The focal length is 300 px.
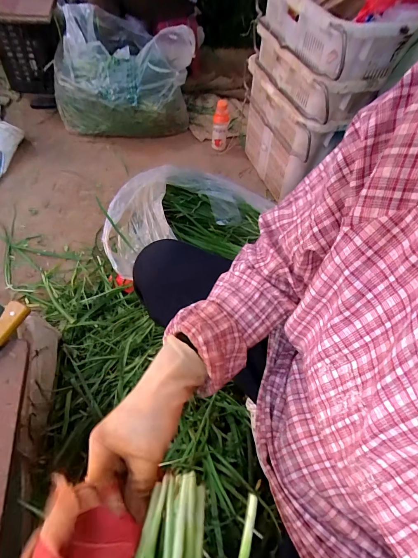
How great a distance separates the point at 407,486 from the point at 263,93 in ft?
3.52

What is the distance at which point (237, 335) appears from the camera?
335 millimetres

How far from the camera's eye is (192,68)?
4.720ft

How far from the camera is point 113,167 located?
1.15m

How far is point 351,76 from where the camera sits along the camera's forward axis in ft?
2.46

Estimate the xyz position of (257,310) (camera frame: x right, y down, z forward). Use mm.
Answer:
(57, 37, 347)

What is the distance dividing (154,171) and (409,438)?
0.83 meters

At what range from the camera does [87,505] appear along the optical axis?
228 mm

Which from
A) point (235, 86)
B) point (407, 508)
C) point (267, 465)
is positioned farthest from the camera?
point (235, 86)

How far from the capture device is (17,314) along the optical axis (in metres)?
0.43

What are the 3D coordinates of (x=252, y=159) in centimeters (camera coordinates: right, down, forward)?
(17.4, -47.9, 119.4)

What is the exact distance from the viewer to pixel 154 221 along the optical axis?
31.30 inches

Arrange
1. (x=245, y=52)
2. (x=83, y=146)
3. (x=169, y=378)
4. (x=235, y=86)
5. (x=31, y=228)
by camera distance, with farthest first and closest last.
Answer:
(x=245, y=52) > (x=235, y=86) > (x=83, y=146) > (x=31, y=228) > (x=169, y=378)

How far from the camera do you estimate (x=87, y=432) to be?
546mm

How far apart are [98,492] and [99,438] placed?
0.04 m

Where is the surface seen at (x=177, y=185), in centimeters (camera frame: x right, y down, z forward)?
(-9.2, -26.9, 86.0)

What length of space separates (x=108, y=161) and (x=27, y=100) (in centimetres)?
62.3

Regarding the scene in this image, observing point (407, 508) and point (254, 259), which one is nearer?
point (407, 508)

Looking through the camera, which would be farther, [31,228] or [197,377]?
[31,228]

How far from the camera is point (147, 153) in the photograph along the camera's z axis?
4.068 ft

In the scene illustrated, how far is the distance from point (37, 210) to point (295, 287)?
3.467ft

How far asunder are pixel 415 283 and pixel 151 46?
1.35m

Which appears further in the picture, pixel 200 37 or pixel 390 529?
pixel 200 37
